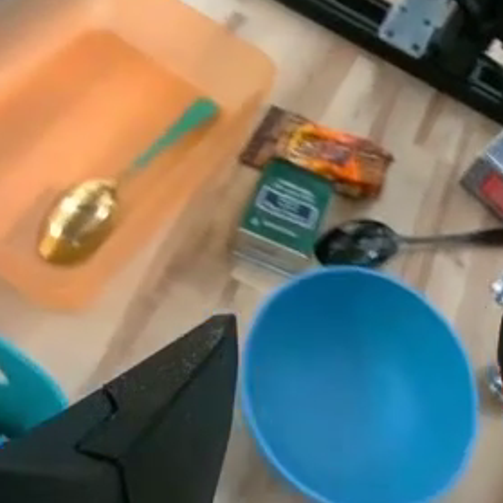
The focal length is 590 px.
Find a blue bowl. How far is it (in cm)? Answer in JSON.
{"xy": [359, 381], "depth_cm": 40.8}
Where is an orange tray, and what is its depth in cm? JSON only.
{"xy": [9, 105], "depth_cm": 44.8}
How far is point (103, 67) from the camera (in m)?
0.50
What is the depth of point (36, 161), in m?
0.43
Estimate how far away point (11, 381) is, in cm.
25.9
